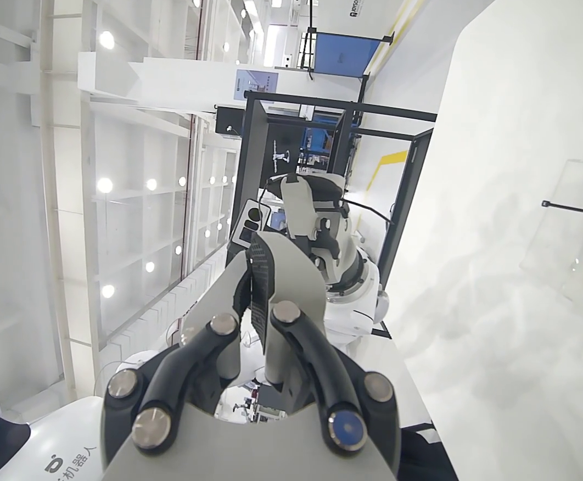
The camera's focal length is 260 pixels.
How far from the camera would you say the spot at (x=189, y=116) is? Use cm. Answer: It's about 420.9 cm away.
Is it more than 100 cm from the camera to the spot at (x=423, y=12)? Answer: Yes
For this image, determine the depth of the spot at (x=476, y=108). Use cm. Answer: It's 41.1 cm away.
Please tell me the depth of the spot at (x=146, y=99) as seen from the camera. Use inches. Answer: Its depth is about 119.7 in.
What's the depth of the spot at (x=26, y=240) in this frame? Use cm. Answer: I'd estimate 236.5 cm.
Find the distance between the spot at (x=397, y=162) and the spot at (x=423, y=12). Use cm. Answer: approx 167.2 cm
